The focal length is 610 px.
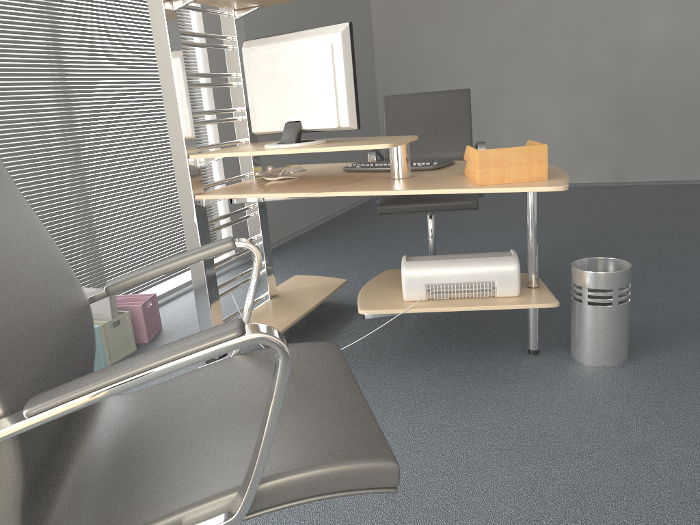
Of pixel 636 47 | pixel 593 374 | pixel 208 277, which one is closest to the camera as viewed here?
pixel 593 374

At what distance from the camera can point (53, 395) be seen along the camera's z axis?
0.72 m

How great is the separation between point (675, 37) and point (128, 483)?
610cm

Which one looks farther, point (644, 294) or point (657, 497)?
point (644, 294)

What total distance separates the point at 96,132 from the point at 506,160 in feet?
7.13

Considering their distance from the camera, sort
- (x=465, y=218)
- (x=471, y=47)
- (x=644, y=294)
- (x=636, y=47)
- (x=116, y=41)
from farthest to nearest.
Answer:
(x=471, y=47)
(x=636, y=47)
(x=465, y=218)
(x=116, y=41)
(x=644, y=294)

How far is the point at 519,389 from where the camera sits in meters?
2.15

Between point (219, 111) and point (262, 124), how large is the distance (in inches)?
10.8

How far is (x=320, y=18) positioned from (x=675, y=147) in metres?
3.52

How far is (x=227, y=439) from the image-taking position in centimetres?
97

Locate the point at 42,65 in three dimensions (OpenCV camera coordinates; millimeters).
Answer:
(-1430, -915, 2822)

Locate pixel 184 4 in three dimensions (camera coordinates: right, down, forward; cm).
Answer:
(-61, -96, 225)

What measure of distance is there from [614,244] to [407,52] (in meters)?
3.48

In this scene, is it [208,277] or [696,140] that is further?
[696,140]

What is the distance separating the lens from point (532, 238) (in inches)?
90.2

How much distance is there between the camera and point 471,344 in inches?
101

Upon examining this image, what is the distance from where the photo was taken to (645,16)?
5532 millimetres

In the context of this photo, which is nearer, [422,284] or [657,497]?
[657,497]

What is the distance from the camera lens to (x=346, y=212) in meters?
5.85

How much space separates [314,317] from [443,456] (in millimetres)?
1376

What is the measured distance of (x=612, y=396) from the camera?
205 centimetres

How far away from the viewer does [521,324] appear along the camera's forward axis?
2.74 meters

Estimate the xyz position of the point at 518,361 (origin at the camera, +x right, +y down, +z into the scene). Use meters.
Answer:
(0.66, 0.39, 2.37)
